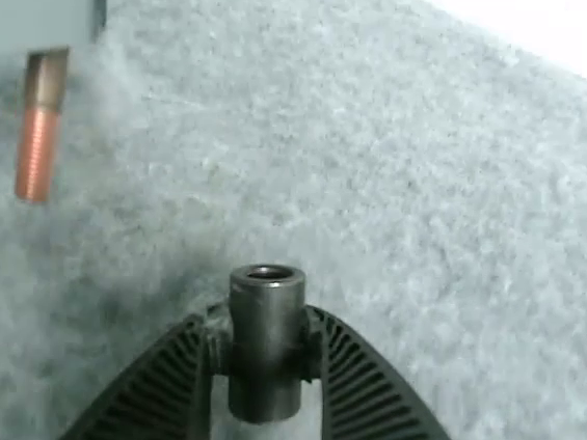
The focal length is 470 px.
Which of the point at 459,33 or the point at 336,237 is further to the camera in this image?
the point at 459,33

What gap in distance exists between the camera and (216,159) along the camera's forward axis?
0.214m

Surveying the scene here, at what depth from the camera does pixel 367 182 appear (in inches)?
9.03

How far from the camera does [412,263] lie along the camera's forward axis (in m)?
0.205

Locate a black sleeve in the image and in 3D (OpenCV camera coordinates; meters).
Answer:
(267, 331), at (-0.006, 0.026, 0.110)

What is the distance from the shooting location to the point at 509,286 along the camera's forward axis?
21.0cm

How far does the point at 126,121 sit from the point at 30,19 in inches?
4.75

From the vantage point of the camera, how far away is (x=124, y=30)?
25.5cm

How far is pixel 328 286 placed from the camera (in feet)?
0.611

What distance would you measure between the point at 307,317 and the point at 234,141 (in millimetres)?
124

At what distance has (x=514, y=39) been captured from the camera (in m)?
0.361

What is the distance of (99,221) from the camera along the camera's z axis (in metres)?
0.179

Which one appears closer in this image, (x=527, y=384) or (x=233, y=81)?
(x=527, y=384)

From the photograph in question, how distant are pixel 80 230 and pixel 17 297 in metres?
0.032

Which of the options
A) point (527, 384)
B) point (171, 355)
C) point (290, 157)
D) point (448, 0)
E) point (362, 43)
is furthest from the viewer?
point (448, 0)

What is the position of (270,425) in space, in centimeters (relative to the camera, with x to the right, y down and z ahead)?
(-0.7, 6.6, 14.9)

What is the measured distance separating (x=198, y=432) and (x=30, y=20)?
8.9 centimetres

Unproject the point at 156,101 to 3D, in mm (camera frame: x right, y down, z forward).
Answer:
(-66, -57, 227)
